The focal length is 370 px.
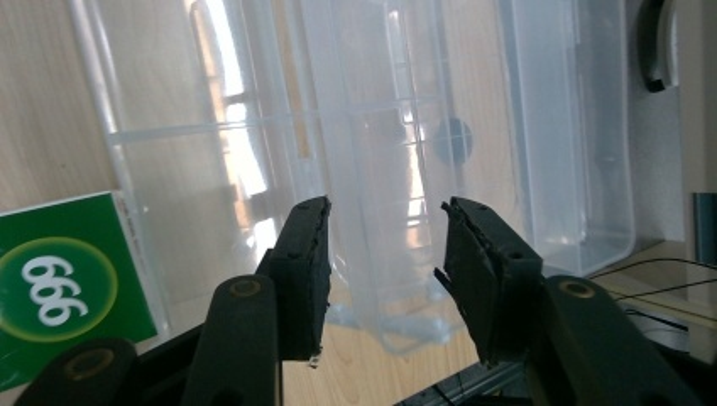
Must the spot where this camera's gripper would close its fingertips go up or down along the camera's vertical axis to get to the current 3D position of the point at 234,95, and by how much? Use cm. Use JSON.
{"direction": "up", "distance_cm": 9.2}

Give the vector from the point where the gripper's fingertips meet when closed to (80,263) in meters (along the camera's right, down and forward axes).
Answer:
(-0.153, 0.025, 0.076)

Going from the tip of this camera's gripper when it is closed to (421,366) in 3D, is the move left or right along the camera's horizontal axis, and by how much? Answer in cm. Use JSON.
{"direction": "right", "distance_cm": 5.8}

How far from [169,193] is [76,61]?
0.106m

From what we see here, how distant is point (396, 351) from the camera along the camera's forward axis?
1.172ft

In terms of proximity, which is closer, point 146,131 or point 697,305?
point 146,131

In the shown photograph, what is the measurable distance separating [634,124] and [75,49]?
1729 millimetres

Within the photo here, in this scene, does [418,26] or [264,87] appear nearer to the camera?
[264,87]

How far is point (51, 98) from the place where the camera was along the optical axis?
24.3 centimetres

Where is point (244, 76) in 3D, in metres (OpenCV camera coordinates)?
(-0.091, -0.101, 0.294)

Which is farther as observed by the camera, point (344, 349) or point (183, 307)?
point (344, 349)

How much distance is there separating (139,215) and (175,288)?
0.061 meters

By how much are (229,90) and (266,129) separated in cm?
4.1

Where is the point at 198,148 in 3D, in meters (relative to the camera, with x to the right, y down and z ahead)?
(-0.123, -0.042, 0.283)

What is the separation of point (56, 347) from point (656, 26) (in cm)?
185.1

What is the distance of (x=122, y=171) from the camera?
0.862ft

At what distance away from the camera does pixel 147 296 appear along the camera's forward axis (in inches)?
8.01

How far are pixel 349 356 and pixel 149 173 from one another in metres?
0.235

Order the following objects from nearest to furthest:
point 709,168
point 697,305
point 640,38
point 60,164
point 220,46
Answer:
1. point 60,164
2. point 220,46
3. point 709,168
4. point 697,305
5. point 640,38

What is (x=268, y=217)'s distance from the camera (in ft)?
1.012

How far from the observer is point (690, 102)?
1060 millimetres

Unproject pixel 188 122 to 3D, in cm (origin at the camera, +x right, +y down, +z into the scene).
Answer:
(-12.9, -6.1, 27.9)

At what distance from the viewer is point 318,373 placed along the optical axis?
1.102 feet

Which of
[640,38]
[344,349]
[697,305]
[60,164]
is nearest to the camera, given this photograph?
[60,164]

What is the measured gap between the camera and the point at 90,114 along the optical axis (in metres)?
0.253

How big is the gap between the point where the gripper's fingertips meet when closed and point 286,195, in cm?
21.4

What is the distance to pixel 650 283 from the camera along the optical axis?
48.27 inches
